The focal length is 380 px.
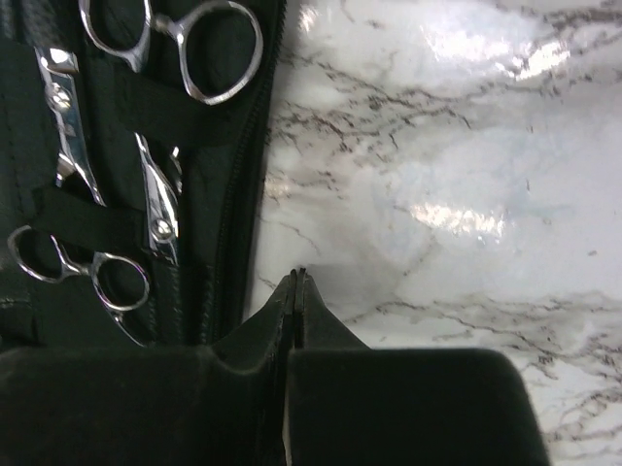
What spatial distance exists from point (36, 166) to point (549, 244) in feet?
0.605

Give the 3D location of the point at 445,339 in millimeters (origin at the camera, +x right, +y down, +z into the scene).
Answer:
(54, 43, 156)

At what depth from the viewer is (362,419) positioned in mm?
31

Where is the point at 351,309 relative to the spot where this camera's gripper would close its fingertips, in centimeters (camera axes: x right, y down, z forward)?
(2.1, 1.0, 0.6)

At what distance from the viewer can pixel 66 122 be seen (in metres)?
0.123

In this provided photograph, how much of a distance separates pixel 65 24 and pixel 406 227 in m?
0.125

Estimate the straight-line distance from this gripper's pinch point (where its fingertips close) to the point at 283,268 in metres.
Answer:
0.009

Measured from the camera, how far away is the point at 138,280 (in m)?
0.148

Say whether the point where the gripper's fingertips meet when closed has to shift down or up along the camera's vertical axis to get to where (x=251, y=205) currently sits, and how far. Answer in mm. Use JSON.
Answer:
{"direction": "up", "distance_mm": 30}

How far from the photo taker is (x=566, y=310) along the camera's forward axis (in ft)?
0.472

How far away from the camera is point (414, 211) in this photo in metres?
0.135

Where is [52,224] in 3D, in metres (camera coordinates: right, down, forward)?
(-0.095, -0.004, 0.138)

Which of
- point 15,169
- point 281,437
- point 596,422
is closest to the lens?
point 281,437

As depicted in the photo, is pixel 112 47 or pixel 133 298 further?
pixel 133 298

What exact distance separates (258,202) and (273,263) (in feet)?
0.084

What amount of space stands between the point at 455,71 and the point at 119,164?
0.376 feet

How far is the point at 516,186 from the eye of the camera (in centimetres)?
12.7

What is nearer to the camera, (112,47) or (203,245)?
(112,47)

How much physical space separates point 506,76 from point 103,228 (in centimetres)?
14.4

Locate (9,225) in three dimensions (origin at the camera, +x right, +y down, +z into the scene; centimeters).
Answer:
(-11.9, -0.4, 14.7)

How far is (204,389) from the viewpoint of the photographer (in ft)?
0.127

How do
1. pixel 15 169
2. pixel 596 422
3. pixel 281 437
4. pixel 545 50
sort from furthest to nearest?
pixel 596 422, pixel 15 169, pixel 545 50, pixel 281 437

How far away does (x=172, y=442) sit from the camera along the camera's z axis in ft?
0.104

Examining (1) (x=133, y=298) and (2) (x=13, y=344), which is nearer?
(1) (x=133, y=298)

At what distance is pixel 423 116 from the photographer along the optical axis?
0.400 ft

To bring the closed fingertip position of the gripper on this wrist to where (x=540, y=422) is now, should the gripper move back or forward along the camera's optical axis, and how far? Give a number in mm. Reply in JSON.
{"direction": "forward", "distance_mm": 19}
